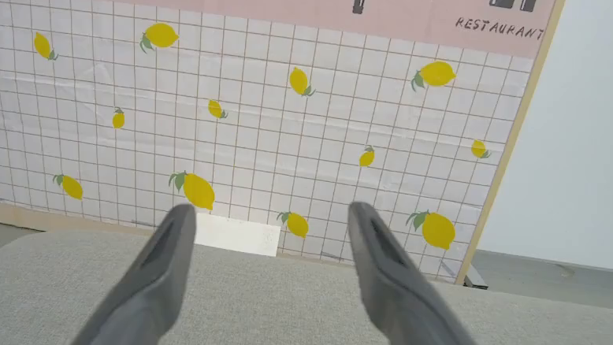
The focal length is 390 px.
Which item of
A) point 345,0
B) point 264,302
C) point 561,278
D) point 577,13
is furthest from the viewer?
point 561,278

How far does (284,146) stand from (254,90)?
143 mm

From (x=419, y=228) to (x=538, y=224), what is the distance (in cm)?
43.3

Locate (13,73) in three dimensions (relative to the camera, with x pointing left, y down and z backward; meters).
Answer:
(0.691, -0.238, -0.824)

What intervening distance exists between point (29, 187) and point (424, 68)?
3.325ft

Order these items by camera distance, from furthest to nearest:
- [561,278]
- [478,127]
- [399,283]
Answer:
[561,278] → [478,127] → [399,283]

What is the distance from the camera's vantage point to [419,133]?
88.4cm

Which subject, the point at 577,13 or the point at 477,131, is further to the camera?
the point at 577,13

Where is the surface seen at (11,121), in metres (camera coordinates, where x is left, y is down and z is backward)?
(0.733, -0.130, -0.866)

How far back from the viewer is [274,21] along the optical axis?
802mm

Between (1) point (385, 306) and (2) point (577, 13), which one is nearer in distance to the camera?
(1) point (385, 306)

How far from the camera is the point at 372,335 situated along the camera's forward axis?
33.8cm

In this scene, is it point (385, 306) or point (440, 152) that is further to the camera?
point (440, 152)

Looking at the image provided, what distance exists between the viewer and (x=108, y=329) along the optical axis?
0.063m

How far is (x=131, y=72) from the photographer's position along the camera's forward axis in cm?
83.0

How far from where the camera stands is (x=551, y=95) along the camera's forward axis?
1.036 m

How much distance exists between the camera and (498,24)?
2.678 feet

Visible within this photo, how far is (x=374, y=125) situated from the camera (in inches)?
34.58

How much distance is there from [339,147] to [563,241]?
2.505 feet

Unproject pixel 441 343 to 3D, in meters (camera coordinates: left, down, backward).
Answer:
(-0.023, 0.029, -0.067)

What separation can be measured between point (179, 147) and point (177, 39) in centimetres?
24.3

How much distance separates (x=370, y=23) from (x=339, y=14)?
65mm

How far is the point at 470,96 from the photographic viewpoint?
85.9 cm
